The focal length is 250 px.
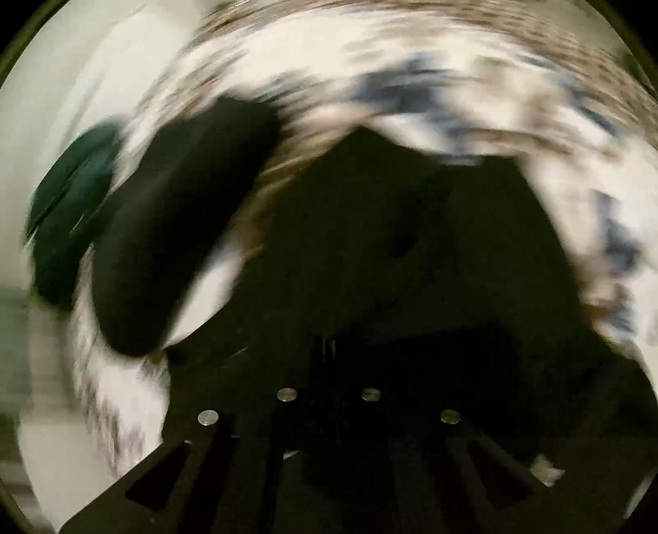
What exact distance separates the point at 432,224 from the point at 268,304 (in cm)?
11.7

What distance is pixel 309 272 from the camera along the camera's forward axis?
161 mm

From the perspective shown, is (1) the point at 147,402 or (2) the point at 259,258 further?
(1) the point at 147,402

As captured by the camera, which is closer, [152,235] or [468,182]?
[468,182]

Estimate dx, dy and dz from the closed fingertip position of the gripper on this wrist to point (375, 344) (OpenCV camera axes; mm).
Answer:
(23, -1, 4)

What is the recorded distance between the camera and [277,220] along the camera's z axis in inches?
7.21

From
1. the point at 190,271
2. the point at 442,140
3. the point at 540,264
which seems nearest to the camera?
the point at 540,264

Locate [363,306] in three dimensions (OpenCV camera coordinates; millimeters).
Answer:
(18, 16, 141)

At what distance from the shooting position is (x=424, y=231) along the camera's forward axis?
0.453 feet

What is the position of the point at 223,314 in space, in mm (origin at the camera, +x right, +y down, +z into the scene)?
(-87, 29, 192)

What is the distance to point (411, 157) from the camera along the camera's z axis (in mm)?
148

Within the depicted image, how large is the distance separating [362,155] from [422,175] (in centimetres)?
4.5

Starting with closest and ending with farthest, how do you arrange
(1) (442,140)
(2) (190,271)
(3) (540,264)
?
(3) (540,264) < (1) (442,140) < (2) (190,271)

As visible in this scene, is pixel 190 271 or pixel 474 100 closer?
pixel 474 100

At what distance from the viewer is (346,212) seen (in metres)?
0.158

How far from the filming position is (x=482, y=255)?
0.119 meters

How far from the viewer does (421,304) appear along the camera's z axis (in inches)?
5.14

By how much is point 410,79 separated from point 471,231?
0.141 metres

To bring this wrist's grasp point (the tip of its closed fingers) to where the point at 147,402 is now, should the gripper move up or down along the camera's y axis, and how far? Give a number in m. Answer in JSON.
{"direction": "down", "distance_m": 0.140}

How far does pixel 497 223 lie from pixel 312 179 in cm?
12.7

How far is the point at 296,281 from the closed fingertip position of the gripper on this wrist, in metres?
0.054

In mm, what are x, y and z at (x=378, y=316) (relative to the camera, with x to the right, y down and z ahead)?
(26, 21, 137)

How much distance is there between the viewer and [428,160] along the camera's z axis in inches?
5.65

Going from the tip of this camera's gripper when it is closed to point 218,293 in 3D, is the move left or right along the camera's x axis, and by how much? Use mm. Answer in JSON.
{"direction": "left", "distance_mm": 98}

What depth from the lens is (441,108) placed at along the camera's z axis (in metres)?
0.143

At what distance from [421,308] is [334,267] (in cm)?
5.6

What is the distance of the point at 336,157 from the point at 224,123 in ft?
0.324
